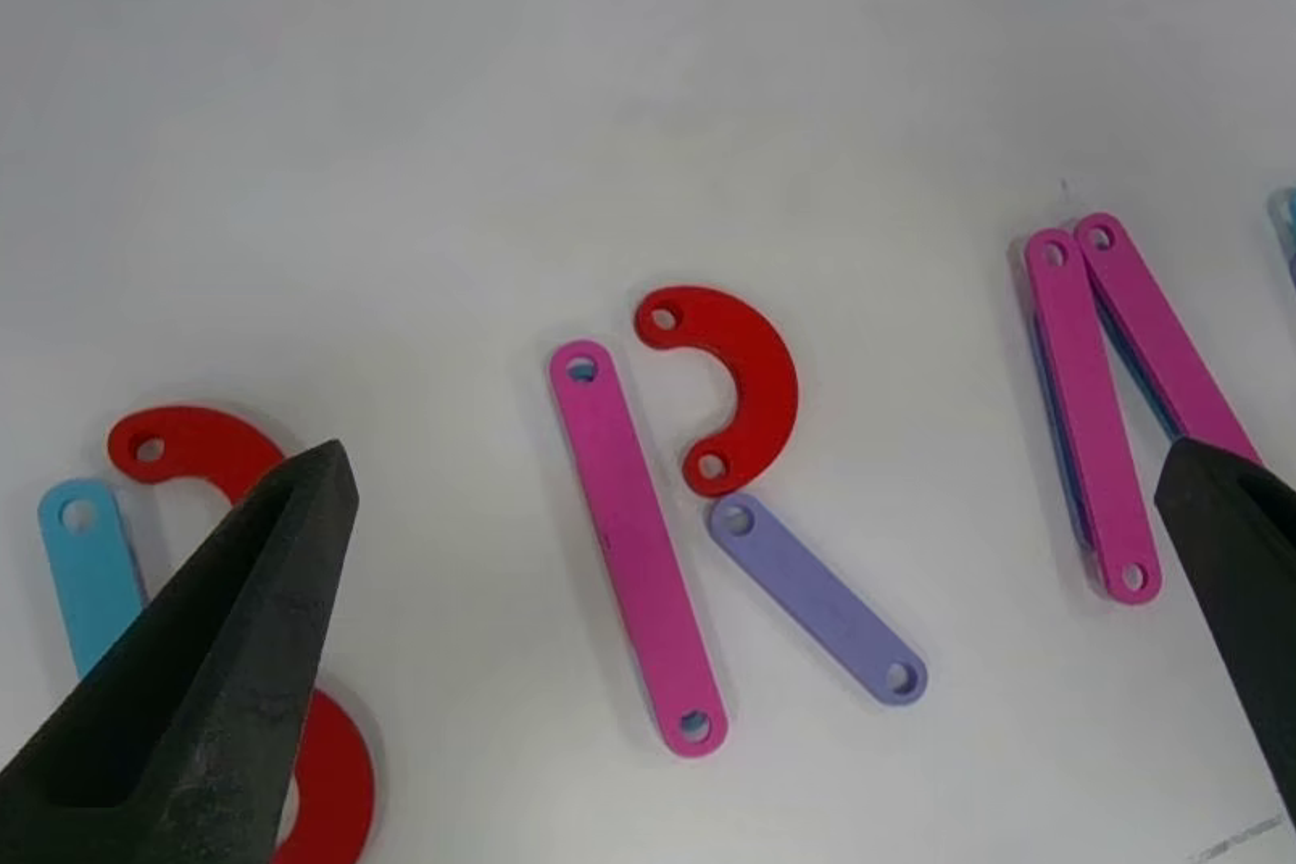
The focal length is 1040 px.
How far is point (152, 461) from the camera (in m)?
0.297
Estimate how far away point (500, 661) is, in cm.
31.1
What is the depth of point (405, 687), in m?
0.305
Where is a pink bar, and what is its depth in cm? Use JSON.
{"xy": [663, 631], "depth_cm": 31.2}
